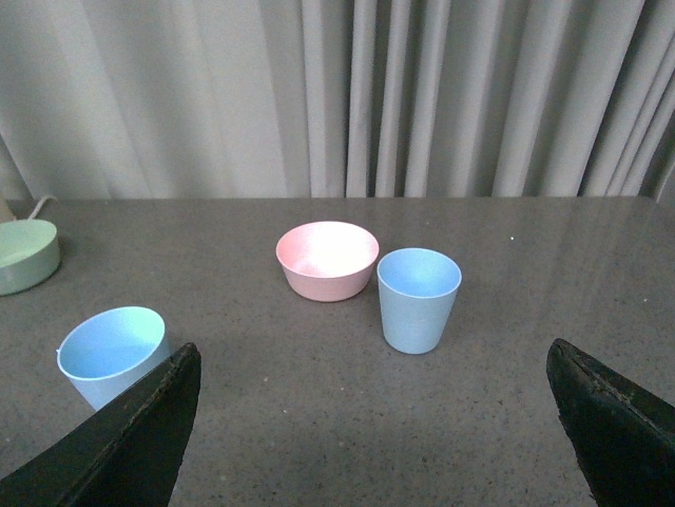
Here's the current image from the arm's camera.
[INFO] the pink bowl located at (x=327, y=258) horizontal side vs hand: left
